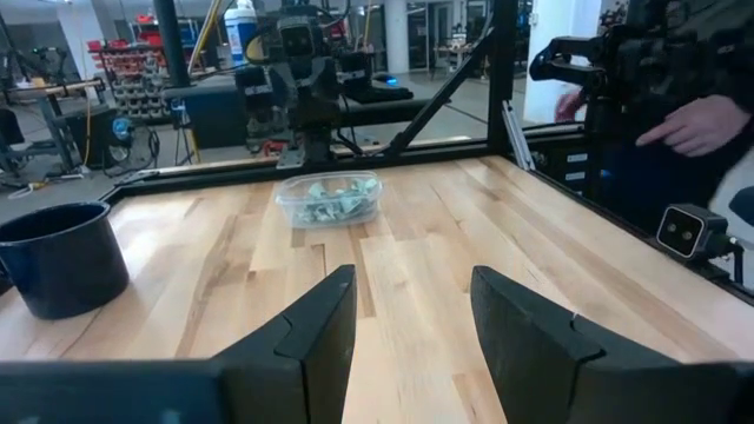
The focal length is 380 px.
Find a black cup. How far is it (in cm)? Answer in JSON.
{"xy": [59, 259], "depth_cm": 36.2}
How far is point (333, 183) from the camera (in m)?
0.53
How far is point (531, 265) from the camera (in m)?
0.40
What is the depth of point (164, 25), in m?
0.97
